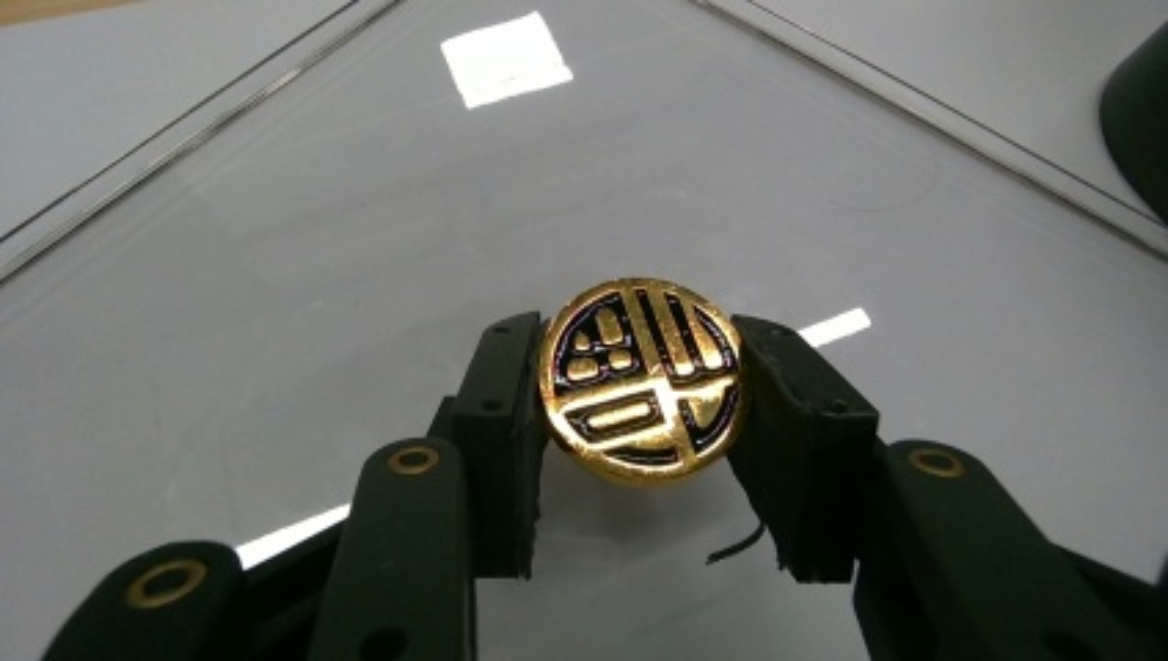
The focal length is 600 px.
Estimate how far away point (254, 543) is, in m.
0.111
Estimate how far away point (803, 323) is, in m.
0.138
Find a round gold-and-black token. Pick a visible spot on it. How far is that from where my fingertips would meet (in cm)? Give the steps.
Where the fingertips would meet: pixel (638, 365), depth ≈ 11.2 cm
Round gold-and-black token: pixel (640, 381), depth ≈ 7.8 cm
Ahead = object depth - fingertip depth = 7.8 - 11.2 = -3.4 cm
Right of the fingertips ≈ -0.3 cm
Down from the fingertips ≈ 0.0 cm
Distance = √(ahead² + right² + down²) = √((-3.4)² + (-0.3)² + 0.0²) = 3.4 cm
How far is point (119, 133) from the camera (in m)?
0.148
